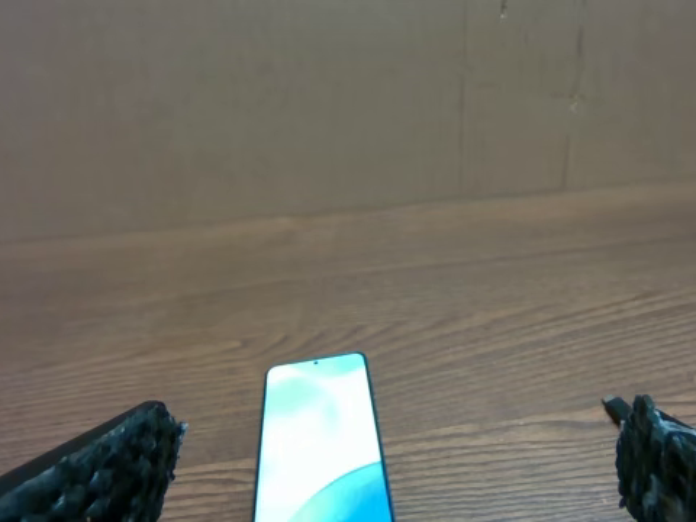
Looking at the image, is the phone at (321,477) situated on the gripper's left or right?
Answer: left
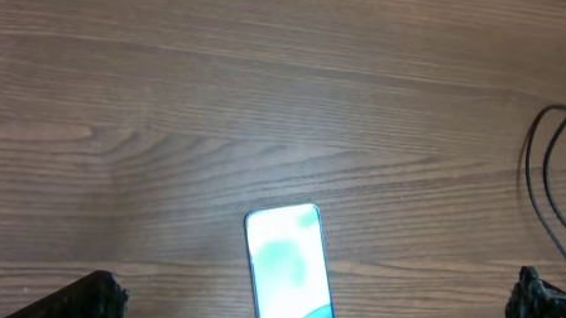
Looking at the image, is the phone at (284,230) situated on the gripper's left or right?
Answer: left
